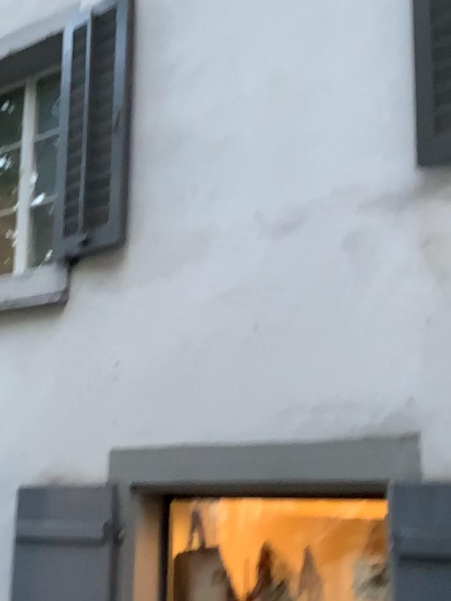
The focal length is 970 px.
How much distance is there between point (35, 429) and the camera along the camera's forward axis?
4.81m

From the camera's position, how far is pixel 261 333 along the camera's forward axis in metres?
4.05

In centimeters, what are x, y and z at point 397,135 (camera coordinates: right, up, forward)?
(68, 65, 382)

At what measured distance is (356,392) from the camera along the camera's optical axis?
12.1 ft

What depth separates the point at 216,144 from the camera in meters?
4.46

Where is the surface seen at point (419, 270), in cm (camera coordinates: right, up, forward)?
(72, 11, 361)

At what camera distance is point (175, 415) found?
4255mm

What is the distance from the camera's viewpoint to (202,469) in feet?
13.5

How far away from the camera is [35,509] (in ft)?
15.1

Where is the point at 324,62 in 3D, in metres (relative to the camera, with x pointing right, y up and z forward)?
(0.42, 1.02, 4.13)

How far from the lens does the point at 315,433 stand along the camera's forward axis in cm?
376

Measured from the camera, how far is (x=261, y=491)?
4.04 meters

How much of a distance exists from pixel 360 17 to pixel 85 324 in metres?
1.95

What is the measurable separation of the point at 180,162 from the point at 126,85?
0.58m
